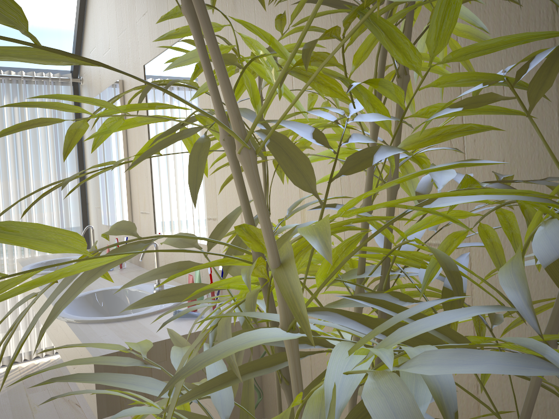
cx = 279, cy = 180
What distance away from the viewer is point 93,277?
348 millimetres

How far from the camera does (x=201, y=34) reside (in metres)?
0.37

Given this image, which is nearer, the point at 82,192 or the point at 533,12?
the point at 533,12

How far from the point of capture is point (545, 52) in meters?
0.32

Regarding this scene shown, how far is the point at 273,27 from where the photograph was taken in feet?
4.74

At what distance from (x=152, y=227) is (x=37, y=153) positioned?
5.08 ft

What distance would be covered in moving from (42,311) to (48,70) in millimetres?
3816

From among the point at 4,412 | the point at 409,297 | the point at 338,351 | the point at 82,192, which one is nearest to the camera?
the point at 338,351

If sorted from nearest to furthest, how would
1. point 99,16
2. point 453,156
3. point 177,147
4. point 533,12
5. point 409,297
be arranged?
point 409,297
point 533,12
point 453,156
point 177,147
point 99,16

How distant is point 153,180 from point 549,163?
1.99 metres

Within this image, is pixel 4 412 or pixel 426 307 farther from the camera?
pixel 4 412

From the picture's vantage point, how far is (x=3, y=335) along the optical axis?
339cm

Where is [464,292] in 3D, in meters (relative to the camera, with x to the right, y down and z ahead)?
(0.15, 0.09, 0.40)

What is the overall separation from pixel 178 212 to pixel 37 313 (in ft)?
6.06

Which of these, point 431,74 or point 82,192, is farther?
point 82,192

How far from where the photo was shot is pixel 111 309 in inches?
83.3

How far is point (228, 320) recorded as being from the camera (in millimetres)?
348

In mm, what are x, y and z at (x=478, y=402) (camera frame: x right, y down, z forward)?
(383, 429, 931)

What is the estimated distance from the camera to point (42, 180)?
11.7 feet

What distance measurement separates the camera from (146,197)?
2563 mm

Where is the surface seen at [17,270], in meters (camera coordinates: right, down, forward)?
(-1.82, 0.62, 3.35)

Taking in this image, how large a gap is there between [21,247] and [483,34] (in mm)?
3589

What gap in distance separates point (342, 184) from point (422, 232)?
715mm
